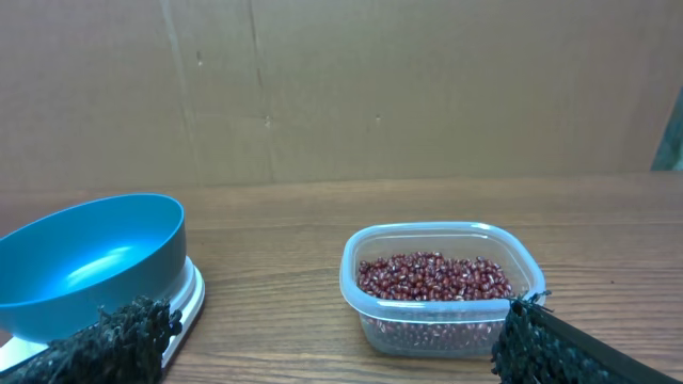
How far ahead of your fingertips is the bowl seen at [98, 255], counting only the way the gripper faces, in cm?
Roughly 23.4 cm ahead of the tips.
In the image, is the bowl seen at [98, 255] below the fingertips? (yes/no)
No.
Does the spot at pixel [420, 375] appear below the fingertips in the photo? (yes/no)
Yes.
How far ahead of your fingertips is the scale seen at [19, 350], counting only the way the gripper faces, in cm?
Roughly 14.0 cm ahead of the tips.
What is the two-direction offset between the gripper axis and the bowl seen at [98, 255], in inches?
In the end effector's frame, pointing the fingers straight at the bowl seen at [98, 255] calls for a shift of 10.2 in to the left and 5.8 in down.
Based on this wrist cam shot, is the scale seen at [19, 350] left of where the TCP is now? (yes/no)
yes
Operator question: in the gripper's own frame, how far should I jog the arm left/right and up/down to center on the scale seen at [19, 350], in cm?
Aligning the claw with the scale seen at [19, 350] in the gripper's own frame takes 27.7 cm to the left and 17.9 cm down.
